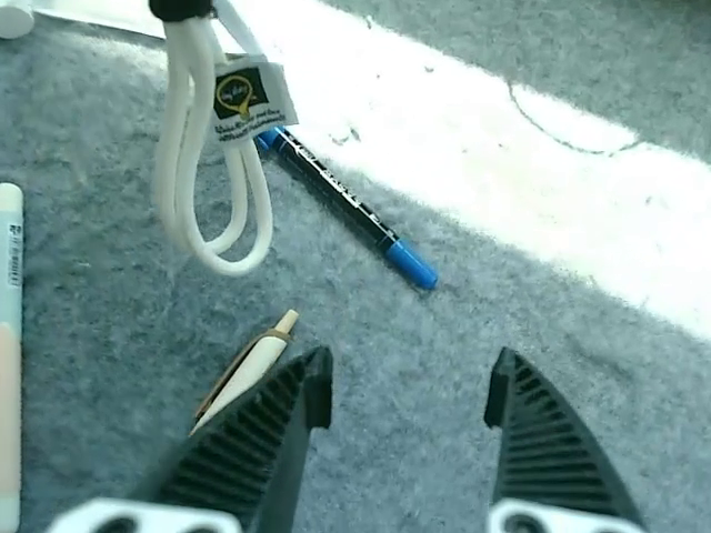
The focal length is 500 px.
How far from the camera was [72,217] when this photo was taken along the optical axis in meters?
0.22

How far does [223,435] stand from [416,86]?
0.22 meters

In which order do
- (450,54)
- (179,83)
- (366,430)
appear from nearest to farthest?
(179,83), (366,430), (450,54)

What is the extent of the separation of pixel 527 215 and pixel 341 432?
0.440 feet

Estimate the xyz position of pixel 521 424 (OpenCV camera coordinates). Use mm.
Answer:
(30, 31, 98)

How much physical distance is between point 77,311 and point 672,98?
318 mm

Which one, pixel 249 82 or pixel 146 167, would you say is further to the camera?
pixel 146 167

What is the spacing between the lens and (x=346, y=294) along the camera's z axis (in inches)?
8.76

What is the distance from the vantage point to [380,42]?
27.0 cm

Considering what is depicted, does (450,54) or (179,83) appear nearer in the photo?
(179,83)

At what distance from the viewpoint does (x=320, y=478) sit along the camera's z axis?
19.9 cm

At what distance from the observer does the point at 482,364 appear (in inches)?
8.63

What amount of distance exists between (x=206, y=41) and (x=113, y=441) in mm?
154

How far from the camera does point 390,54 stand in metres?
0.27

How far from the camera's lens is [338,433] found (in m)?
0.20

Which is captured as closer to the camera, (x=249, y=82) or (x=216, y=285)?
(x=249, y=82)

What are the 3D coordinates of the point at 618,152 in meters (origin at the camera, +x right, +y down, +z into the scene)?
(0.130, -0.060, 0.262)

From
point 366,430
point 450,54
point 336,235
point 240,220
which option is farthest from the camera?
point 450,54

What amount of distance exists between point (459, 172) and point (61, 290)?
7.35 inches

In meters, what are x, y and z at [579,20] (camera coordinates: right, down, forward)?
(0.121, -0.142, 0.290)

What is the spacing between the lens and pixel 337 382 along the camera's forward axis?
0.21 m

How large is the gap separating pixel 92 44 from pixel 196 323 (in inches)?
6.10

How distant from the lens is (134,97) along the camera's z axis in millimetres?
244
